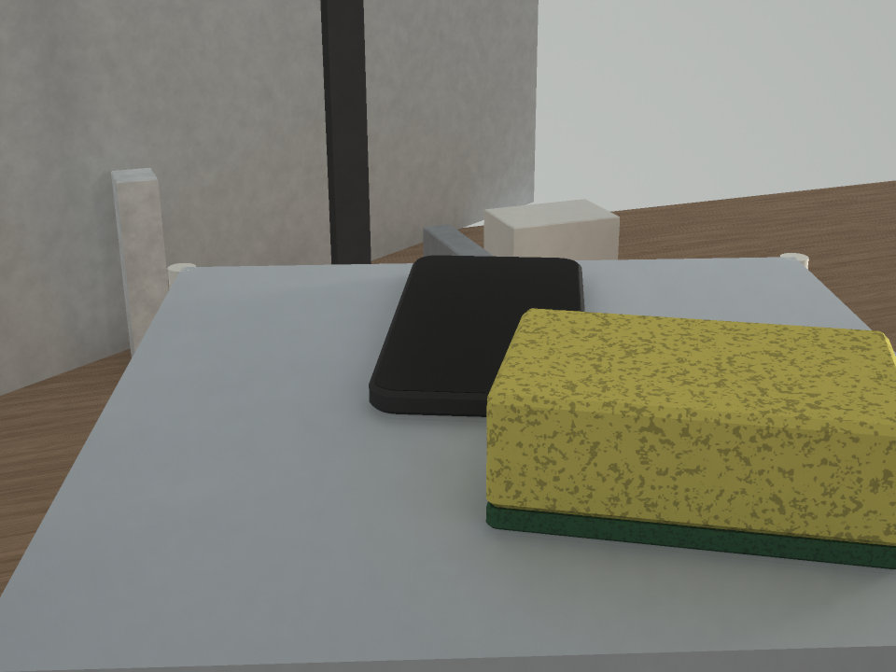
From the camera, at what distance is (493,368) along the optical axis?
15.31 inches

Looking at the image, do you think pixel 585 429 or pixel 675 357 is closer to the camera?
pixel 585 429

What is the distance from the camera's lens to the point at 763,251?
5.382 meters

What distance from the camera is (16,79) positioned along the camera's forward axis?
3.707 meters

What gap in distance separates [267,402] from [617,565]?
141 millimetres

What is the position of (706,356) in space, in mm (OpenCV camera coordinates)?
(70, 5, 318)

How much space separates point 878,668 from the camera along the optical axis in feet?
0.864

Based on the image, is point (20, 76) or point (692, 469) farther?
point (20, 76)

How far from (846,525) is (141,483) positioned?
0.189 m

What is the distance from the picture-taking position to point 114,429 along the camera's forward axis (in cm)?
36.6

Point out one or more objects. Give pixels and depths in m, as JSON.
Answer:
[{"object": "phone", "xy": [463, 329], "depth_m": 0.423}]

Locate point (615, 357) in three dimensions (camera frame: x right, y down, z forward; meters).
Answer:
(0.045, 0.006, 0.318)

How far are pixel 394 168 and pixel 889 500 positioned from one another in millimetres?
5052

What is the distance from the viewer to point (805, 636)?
26.5 cm

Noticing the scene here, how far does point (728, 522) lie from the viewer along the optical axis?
0.962 feet

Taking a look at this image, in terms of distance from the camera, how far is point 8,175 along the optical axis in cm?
376.0

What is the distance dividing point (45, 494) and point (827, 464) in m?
3.262
